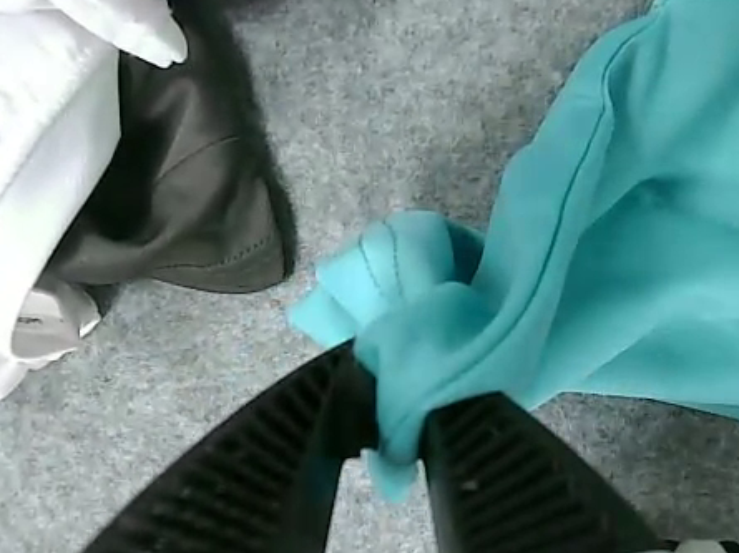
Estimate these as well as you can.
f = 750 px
At what distance from the camera does the dark shirt near (185, 195) appear? -> About 9.0 inches from the camera.
Camera-to-point (432, 153) range? -> Its depth is about 9.4 inches.
Camera distance of point (372, 215)? -> 9.7 inches.
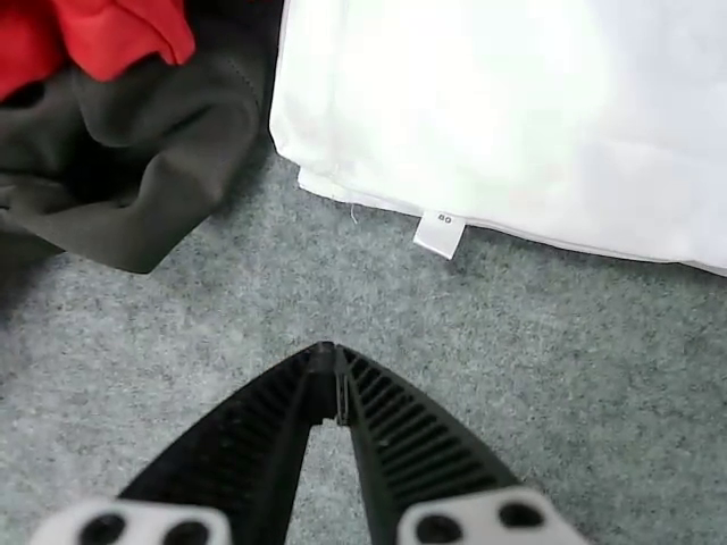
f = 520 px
At what distance from the camera does the dark shirt near (126, 158) appear? -> About 6.9 inches from the camera.
Camera-to-point (172, 511) range? -> Its depth is about 3.0 inches.
Camera distance of point (86, 360)? -> 8.1 inches.
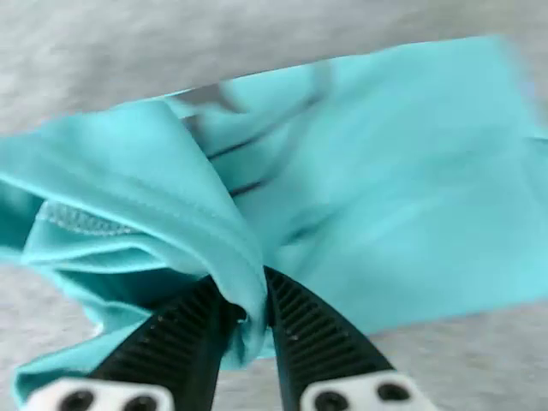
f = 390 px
At what distance from the camera does the teal shirt near (385, 197) appear? -> About 6.6 inches from the camera.
Camera-to-grey table near (104, 51) range? -> Its depth is about 6.6 inches.
Camera distance of point (75, 313)? -> 8.1 inches.
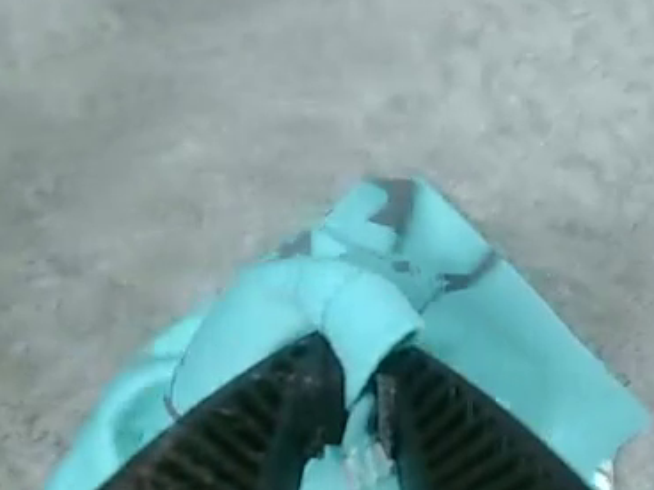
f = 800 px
At what distance from the camera does point (105, 45) appear? -> About 9.3 inches from the camera.
Camera-to-point (622, 233) range? -> Its depth is about 9.7 inches.
Camera distance of point (61, 451)? -> 9.7 inches.
